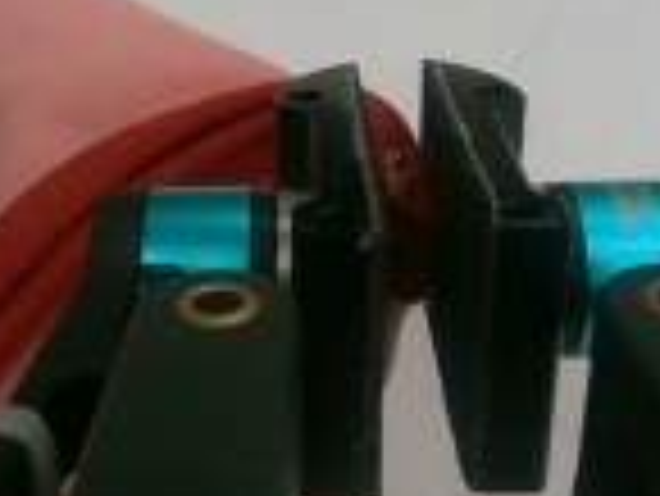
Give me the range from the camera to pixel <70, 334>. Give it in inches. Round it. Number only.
3
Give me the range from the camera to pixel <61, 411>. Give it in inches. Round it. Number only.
3
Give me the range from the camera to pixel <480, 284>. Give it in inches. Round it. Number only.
3
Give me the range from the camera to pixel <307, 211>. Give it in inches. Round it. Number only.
3
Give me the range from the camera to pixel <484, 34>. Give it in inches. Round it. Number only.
8
